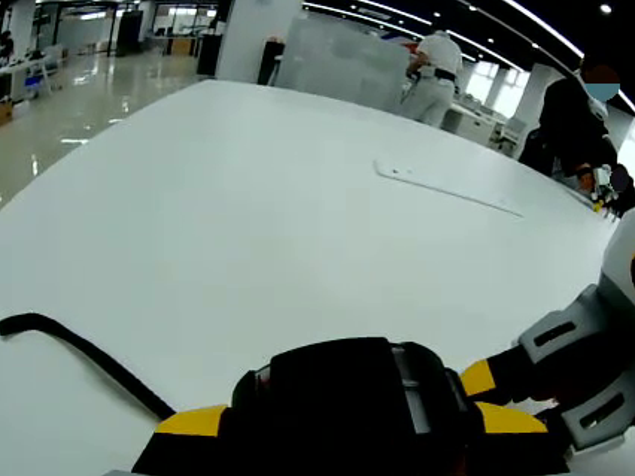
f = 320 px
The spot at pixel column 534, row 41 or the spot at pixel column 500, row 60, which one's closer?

The spot at pixel column 534, row 41.

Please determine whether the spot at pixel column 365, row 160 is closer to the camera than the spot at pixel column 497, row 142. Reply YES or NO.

YES.

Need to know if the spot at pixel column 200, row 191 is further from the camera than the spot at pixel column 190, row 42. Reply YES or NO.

NO.

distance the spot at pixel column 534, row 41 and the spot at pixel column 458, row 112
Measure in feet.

Around 10.9 feet.

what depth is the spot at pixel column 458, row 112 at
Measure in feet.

Around 8.8 feet.

